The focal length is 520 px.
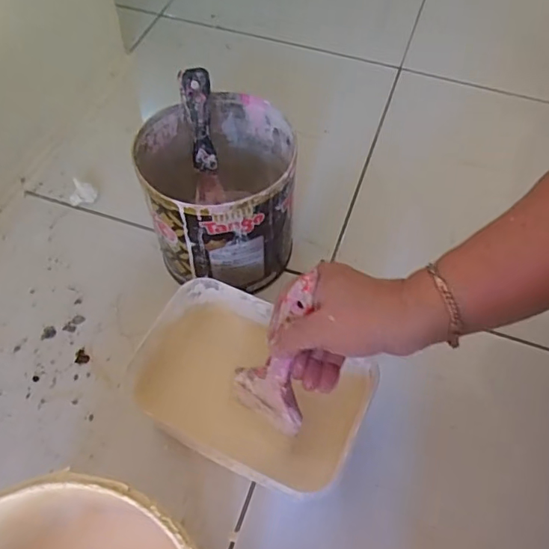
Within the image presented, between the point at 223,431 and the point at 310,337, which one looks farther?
the point at 223,431

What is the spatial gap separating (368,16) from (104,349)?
1.012 meters

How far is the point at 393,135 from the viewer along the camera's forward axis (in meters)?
0.696

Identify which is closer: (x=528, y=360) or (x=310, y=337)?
(x=310, y=337)

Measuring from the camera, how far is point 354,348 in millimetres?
359

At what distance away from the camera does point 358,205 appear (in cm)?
67.5

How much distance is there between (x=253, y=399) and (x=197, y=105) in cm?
27.9

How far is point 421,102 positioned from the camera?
2.375ft

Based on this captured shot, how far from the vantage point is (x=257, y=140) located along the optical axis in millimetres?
551

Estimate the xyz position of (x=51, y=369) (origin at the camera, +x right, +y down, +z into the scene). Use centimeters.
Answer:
(-22.4, 9.5, 51.9)

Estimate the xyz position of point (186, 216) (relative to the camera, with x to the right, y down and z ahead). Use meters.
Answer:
(-0.076, -0.050, 0.449)

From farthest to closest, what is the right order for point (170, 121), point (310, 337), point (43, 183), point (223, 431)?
1. point (43, 183)
2. point (170, 121)
3. point (223, 431)
4. point (310, 337)

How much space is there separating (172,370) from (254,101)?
0.270 meters

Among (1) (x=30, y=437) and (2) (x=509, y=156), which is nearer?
(1) (x=30, y=437)

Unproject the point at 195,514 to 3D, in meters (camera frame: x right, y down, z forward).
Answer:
(-0.070, 0.214, 0.459)

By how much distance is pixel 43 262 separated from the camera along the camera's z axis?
0.583 meters

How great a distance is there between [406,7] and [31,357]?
1.067m

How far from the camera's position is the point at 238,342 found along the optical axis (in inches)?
19.61

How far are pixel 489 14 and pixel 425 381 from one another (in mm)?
747

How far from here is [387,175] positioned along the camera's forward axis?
2.221ft

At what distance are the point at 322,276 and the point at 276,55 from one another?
53.9 cm

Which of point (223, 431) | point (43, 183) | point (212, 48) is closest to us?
point (223, 431)

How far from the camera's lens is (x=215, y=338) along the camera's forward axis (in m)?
0.493
